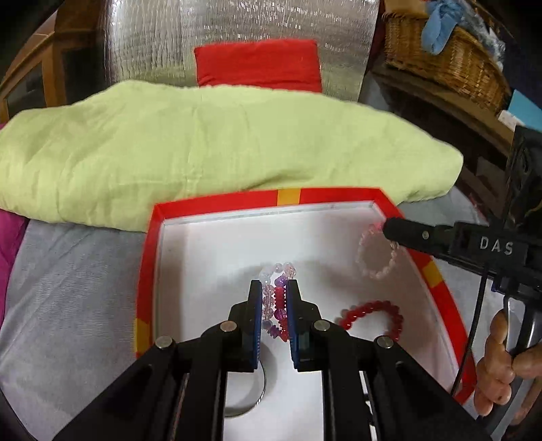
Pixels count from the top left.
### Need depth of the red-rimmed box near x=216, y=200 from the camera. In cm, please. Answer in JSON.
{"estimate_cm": 19.8}

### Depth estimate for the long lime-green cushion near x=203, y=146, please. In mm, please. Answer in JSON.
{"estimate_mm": 181}

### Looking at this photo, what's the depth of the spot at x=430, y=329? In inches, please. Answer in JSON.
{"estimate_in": 5.6}

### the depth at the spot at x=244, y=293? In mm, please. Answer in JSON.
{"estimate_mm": 162}

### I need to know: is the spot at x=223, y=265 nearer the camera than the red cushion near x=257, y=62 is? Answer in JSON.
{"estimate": true}

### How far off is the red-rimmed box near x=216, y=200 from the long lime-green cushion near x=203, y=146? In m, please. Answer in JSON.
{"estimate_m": 0.055}

